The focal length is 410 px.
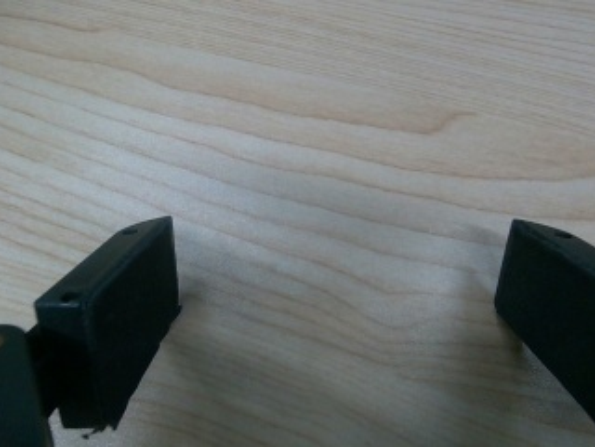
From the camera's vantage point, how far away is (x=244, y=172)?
0.120 m

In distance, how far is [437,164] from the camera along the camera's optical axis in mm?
121

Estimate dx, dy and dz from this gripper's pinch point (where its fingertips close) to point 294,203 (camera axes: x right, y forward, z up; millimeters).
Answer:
(-9, 3, 12)

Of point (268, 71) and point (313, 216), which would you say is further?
point (268, 71)

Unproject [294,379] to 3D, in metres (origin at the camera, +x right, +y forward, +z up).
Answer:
(-0.001, 0.093, -0.036)

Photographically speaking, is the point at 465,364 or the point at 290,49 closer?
the point at 465,364

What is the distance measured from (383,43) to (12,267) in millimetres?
137

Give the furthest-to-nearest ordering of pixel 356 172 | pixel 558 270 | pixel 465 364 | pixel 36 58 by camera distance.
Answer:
pixel 36 58 → pixel 356 172 → pixel 465 364 → pixel 558 270

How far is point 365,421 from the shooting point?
0.089 meters

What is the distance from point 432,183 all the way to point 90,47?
0.129 metres

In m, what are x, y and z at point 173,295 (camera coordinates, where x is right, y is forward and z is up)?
(-0.030, 0.098, -0.017)

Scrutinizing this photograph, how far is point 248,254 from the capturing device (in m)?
0.108

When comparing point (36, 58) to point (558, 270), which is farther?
point (36, 58)

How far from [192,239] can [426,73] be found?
9.6 centimetres

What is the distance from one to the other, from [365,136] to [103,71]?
0.094 m

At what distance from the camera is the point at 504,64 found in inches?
5.51

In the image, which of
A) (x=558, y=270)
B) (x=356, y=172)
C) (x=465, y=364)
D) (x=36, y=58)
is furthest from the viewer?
(x=36, y=58)

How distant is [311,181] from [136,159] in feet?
0.176

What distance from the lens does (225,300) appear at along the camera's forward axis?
0.335 ft

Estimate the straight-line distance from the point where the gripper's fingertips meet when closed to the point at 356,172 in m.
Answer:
0.024

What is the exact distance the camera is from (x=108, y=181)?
119mm

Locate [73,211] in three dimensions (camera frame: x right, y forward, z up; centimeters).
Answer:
(-6.4, 11.4, 0.3)

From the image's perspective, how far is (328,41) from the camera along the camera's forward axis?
0.146m

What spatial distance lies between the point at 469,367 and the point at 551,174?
64 millimetres

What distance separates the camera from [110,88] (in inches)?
5.36

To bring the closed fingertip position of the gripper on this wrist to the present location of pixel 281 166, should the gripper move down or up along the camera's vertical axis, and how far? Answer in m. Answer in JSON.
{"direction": "up", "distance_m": 0.023}

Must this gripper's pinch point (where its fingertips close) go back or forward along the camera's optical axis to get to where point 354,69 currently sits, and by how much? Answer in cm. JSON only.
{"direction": "forward", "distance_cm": 2.7}
